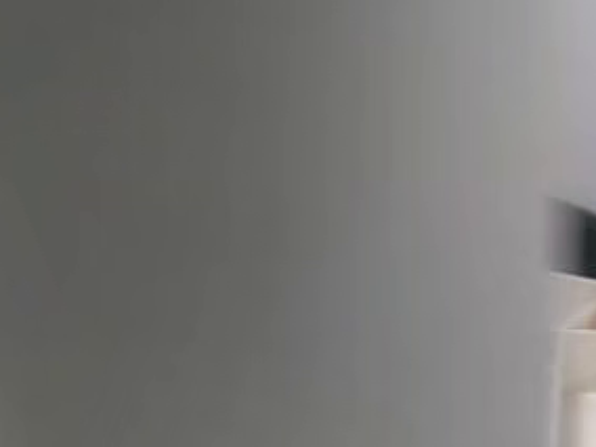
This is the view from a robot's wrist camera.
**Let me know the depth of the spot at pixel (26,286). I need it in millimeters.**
63 mm

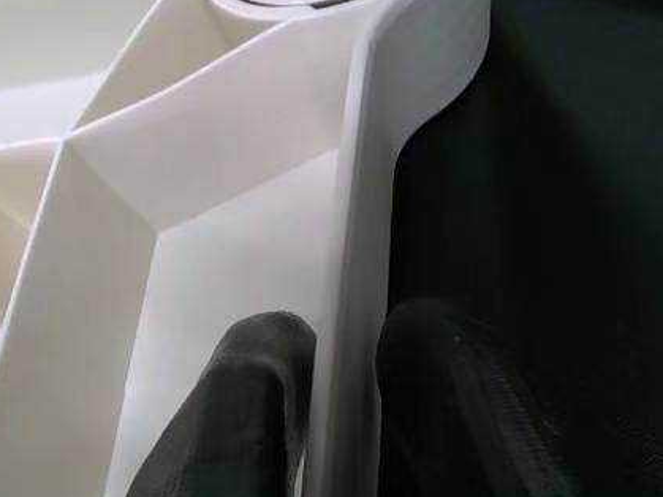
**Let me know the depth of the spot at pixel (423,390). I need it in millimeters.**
76 mm

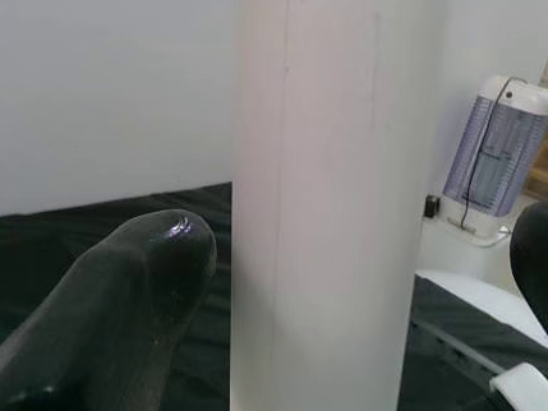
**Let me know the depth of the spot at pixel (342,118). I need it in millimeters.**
77 mm

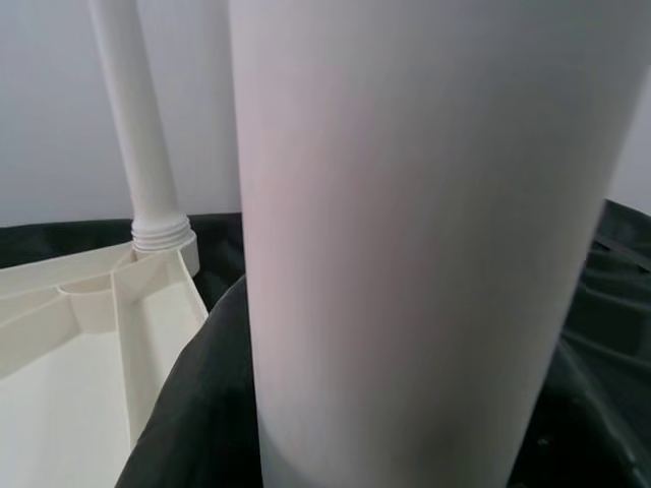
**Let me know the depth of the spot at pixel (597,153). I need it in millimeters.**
46 mm

